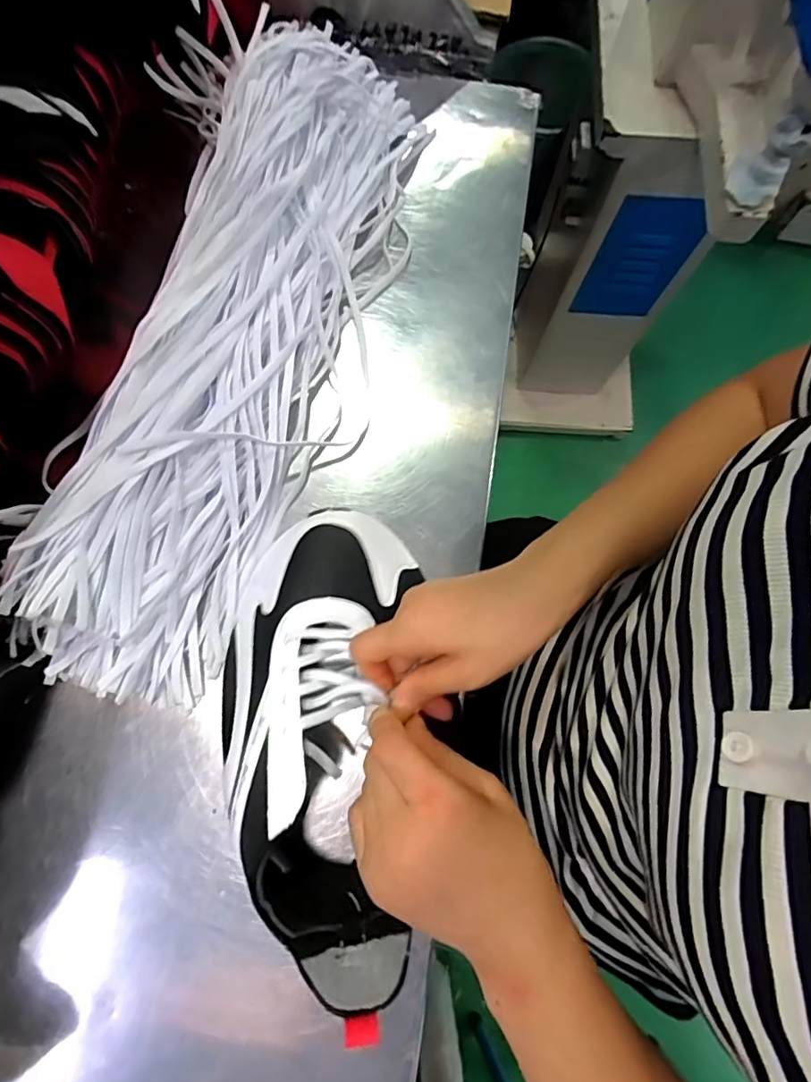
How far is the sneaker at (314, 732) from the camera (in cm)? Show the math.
Edge pixels: (354, 512), (334, 1016)
Physical span across the line of sight ≈ 31.9 cm
Span in pixels = √((354 − 334)² + (1016 − 512)²) = 504 px
Focal length ≈ 530 px
Distance from the camera = focal length × physical span ÷ span in pixels = 530 × 31.9 ÷ 504 = 33.5 cm
